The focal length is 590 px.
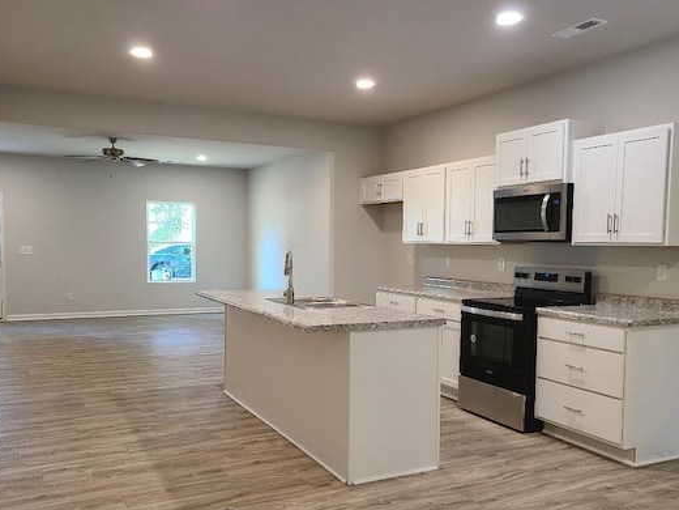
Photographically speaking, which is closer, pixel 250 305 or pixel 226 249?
pixel 250 305

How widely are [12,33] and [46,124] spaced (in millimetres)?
1646

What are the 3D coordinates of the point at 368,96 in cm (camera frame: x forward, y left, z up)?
(558, -27, 148)

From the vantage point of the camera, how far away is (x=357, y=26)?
3.79 m

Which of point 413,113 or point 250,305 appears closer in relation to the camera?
point 250,305

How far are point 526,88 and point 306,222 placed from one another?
375 cm

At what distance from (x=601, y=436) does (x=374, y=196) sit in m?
3.79

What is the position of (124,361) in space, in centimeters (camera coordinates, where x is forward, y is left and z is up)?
(629, 231, -114)

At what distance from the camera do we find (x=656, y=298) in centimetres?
395

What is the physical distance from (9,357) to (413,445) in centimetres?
503

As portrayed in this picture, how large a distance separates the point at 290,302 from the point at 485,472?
1.63 metres

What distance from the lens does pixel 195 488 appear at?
3.07m

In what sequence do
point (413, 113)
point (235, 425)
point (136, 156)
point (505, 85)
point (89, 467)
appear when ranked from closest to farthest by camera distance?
point (89, 467)
point (235, 425)
point (505, 85)
point (413, 113)
point (136, 156)

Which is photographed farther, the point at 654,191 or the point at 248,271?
the point at 248,271

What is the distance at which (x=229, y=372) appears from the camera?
16.4 feet

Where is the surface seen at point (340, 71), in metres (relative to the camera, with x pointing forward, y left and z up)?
(4.77, 0.00, 1.46)

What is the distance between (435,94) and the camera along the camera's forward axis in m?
5.50

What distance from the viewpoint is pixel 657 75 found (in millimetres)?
4018

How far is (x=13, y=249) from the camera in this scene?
30.0 ft

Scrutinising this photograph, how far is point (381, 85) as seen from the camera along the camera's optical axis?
17.1 feet

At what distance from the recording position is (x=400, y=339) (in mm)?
3282

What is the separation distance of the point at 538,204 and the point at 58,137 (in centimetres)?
602

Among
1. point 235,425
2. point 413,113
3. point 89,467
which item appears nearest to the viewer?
point 89,467
